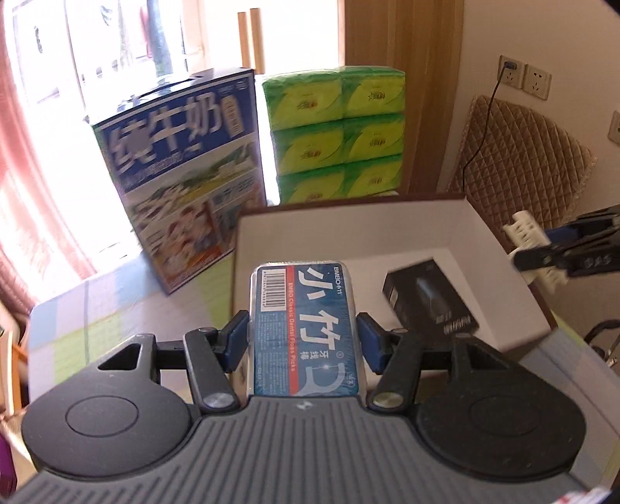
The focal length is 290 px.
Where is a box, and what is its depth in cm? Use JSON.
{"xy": [181, 152], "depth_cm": 32.2}
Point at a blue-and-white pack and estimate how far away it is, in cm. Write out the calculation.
Pixel: (304, 343)
Edges: (249, 328), (355, 328)
Size in the image = 355 - 249 = 106 px
True size ≈ 5.1 cm
Distance = focal length × true size / size in the image = 290 × 5.1 / 106 = 14.0 cm
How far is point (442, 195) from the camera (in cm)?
38.9
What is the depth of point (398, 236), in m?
0.44
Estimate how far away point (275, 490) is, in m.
0.04
